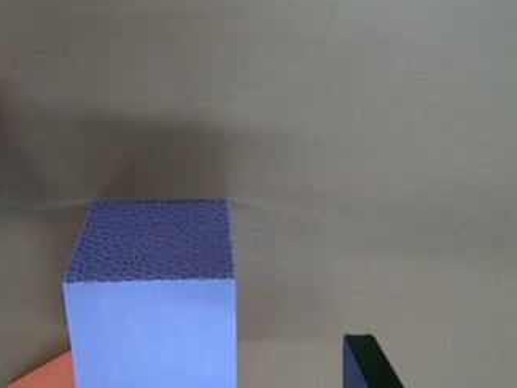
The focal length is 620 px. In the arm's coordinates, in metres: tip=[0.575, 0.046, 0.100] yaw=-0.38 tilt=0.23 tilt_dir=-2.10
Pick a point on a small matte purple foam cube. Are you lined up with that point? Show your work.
Small matte purple foam cube: pixel (151, 299)
Going straight down, the gripper lands at: (182, 181)
Error right in the picture ~ -0.007 m
Error up in the picture ~ -0.019 m
Picture right, in the arm's axes = (cos(yaw), sin(yaw)) = (cos(-0.38), sin(-0.38)) = (0.929, -0.371)
Picture up, in the arm's axes = (-sin(yaw), cos(yaw)) = (0.371, 0.929)
Move = error right * picture right + error up * picture up = -0.007 * (0.929, -0.371) + (-0.019) * (0.371, 0.929) = (-0.014, -0.015) m
Goal = tip + move = (0.575, 0.046) + (-0.014, -0.015) = (0.561, 0.031) m
Length of the move = sqrt((-0.014)**2 + (-0.015)**2) = 0.021 m
Lined up (within 0.02 m)? 0.021 >= 0.02, so no
